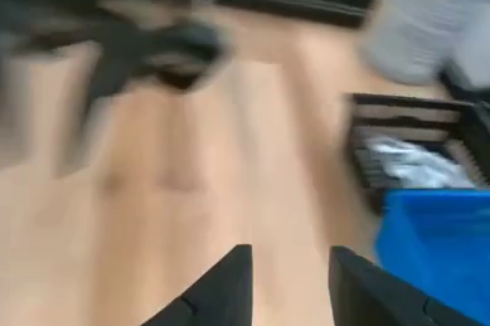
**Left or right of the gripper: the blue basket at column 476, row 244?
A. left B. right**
B. right

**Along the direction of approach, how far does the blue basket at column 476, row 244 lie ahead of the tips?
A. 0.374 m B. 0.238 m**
B. 0.238 m

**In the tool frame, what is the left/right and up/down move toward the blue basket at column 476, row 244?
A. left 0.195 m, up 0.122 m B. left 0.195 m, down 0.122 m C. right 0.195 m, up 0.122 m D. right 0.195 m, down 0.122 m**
D. right 0.195 m, down 0.122 m

